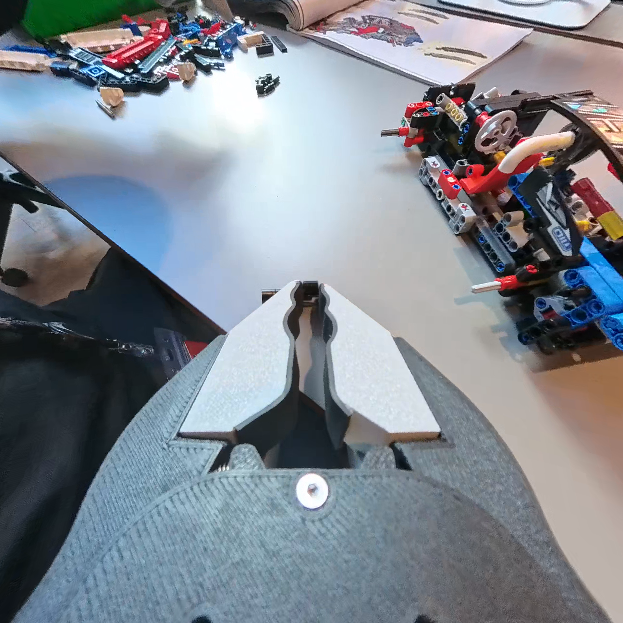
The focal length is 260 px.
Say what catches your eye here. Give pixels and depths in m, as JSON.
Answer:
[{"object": "model", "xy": [526, 215], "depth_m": 0.148}]

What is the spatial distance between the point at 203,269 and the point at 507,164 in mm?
181

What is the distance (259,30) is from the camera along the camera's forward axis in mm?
354

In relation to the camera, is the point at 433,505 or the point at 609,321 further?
the point at 609,321

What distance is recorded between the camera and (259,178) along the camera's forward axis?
20.7 centimetres

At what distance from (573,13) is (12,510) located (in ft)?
2.325

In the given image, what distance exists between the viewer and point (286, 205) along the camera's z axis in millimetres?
192

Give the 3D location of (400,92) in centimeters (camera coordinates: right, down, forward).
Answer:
(9.1, -22.2, 26.5)

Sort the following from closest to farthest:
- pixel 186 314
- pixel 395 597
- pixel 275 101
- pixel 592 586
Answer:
pixel 395 597, pixel 592 586, pixel 186 314, pixel 275 101

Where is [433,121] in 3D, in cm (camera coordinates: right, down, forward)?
(9.2, -14.3, 19.6)

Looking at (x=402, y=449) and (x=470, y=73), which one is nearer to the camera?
(x=402, y=449)

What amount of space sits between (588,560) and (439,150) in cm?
23.9

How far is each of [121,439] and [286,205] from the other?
17.1 cm

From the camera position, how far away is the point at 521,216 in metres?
0.148

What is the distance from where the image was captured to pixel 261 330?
9.8 centimetres

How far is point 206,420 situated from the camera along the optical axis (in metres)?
0.067

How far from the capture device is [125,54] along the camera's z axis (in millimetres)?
311

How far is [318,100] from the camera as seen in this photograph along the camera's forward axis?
0.262 meters
